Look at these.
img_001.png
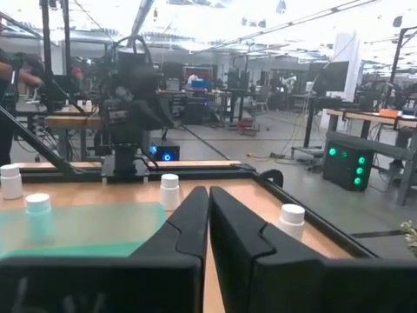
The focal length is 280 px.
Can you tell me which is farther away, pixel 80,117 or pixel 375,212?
In terms of distance to the camera, between pixel 80,117 and pixel 375,212 the larger belongs to pixel 375,212.
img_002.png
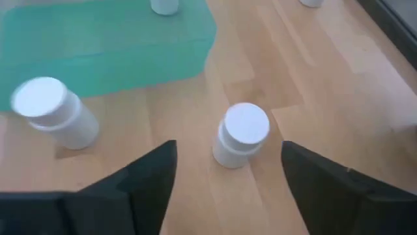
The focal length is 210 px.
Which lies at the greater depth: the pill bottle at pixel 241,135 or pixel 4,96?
When the pill bottle at pixel 241,135 and pixel 4,96 are compared by camera distance, the farther is pixel 4,96.
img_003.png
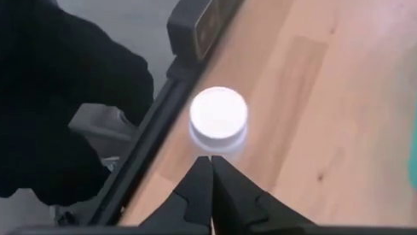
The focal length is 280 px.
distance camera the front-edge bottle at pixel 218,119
The distance between the lens and the front-edge bottle at pixel 218,119 is 0.5 ft.
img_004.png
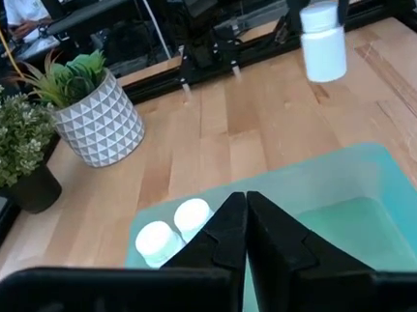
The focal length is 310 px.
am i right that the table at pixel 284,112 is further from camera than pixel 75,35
no
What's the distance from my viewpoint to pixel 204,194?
From where the picture was taken, pixel 204,194 is about 1.1 ft away.
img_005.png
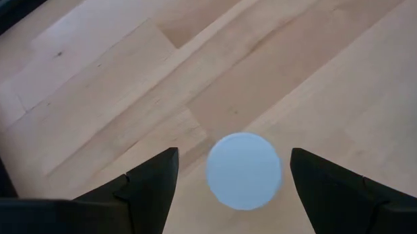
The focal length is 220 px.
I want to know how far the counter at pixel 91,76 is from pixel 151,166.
The direct distance between the counter at pixel 91,76 and pixel 151,166 works out to 0.5 ft.
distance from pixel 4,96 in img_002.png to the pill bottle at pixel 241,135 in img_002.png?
The direct distance between pixel 4,96 in img_002.png and the pill bottle at pixel 241,135 in img_002.png works out to 0.7 ft.
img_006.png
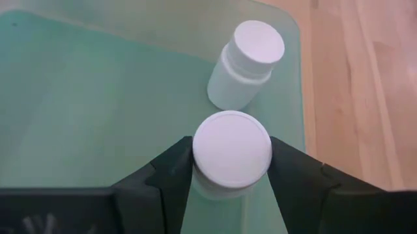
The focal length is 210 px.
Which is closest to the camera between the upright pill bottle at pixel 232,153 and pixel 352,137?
Looking at the upright pill bottle at pixel 232,153 and pixel 352,137, the camera sits closer to the upright pill bottle at pixel 232,153.
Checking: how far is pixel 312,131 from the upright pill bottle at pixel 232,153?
The Euclidean distance from pixel 312,131 to the upright pill bottle at pixel 232,153 measures 0.5 ft.
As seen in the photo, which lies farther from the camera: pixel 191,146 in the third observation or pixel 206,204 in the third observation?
Seen from the camera, of pixel 191,146 in the third observation and pixel 206,204 in the third observation the further one is pixel 191,146 in the third observation.
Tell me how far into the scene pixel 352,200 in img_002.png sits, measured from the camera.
The estimated depth of pixel 352,200 in img_002.png from the camera is 0.2 ft.
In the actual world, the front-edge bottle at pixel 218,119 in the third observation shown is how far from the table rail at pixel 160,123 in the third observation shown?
The distance separating the front-edge bottle at pixel 218,119 in the third observation shown and the table rail at pixel 160,123 in the third observation shown is roughly 0.3 ft.
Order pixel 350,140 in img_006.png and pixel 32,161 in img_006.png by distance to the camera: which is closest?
Of pixel 350,140 in img_006.png and pixel 32,161 in img_006.png, the shallower in depth is pixel 32,161 in img_006.png.
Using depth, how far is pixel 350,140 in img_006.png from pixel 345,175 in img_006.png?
The real-world distance between pixel 350,140 in img_006.png and pixel 345,175 in img_006.png is approximately 0.6 ft.
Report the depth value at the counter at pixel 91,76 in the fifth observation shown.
The counter at pixel 91,76 in the fifth observation shown has a depth from the camera of 0.7 ft.
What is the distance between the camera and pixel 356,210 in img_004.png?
The estimated depth of pixel 356,210 in img_004.png from the camera is 1.1 ft.
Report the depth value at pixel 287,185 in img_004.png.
The distance from the camera to pixel 287,185 in img_004.png comes out to 1.0 ft.
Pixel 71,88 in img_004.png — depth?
Pixel 71,88 in img_004.png lies at roughly 1.6 ft from the camera.
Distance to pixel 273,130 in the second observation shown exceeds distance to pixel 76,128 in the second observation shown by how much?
The depth of pixel 273,130 in the second observation shown minus the depth of pixel 76,128 in the second observation shown comes out to 0.2 ft.
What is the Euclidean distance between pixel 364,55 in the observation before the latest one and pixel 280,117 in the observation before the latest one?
Pixel 364,55 in the observation before the latest one and pixel 280,117 in the observation before the latest one sit about 0.3 ft from each other.
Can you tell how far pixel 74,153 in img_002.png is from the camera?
The distance between the lens and pixel 74,153 in img_002.png is 0.7 ft.
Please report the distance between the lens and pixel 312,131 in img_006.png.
Pixel 312,131 in img_006.png is at a depth of 0.7 ft.
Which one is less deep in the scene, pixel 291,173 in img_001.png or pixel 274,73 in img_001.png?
Of pixel 291,173 in img_001.png and pixel 274,73 in img_001.png, the camera is closer to pixel 291,173 in img_001.png.
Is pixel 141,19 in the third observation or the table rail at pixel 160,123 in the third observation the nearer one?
Of pixel 141,19 in the third observation and the table rail at pixel 160,123 in the third observation, nearest the camera position is the table rail at pixel 160,123 in the third observation.
